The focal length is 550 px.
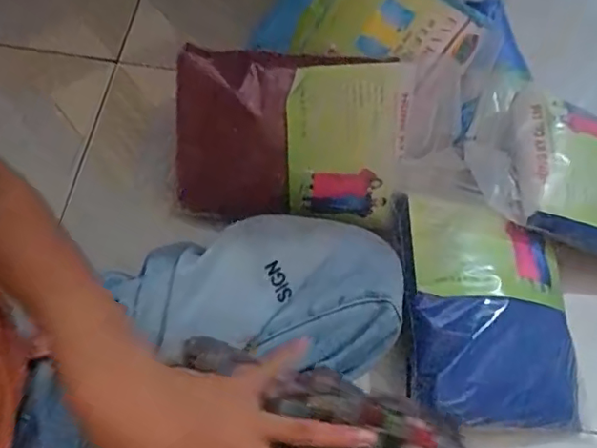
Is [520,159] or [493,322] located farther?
[520,159]

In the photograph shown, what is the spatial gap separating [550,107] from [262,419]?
512 millimetres

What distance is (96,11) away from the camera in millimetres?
740

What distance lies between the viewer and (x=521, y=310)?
53.9cm

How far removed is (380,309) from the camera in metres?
0.491

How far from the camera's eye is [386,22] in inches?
23.76

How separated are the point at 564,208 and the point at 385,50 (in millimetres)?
253

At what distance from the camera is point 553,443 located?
1.802 ft

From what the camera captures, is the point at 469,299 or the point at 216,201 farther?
the point at 216,201

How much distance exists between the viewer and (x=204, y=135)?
593mm

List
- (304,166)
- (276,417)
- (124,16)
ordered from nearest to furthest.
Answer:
1. (276,417)
2. (304,166)
3. (124,16)

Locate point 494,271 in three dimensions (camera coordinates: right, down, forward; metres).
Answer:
(0.196, 0.047, 0.551)

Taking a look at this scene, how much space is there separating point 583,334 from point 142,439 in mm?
515

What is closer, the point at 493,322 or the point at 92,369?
the point at 92,369

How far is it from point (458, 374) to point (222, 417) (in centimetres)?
28.1

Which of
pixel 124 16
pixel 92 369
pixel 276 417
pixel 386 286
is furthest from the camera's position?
pixel 124 16

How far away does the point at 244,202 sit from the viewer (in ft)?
1.991

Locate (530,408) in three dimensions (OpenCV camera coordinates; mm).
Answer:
(218, 173, 518)

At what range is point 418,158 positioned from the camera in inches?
23.11

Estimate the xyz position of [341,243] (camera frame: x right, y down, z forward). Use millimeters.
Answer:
(41, 18, 522)

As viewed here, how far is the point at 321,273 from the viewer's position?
496mm

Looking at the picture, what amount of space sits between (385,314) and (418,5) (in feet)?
1.096

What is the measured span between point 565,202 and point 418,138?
16.7cm
